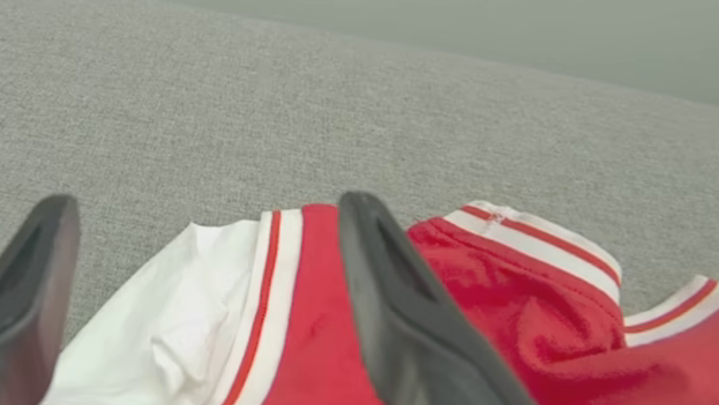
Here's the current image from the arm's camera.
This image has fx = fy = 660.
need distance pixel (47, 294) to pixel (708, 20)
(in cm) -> 72.0 cm
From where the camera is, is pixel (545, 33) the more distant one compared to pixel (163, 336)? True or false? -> True
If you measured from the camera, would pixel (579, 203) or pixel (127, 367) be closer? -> Pixel (127, 367)
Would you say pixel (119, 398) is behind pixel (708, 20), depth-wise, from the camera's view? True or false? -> False
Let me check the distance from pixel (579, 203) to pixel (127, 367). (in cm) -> 22.7 cm
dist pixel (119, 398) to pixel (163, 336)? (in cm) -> 2.5 cm
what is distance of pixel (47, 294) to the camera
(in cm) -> 7.8 cm
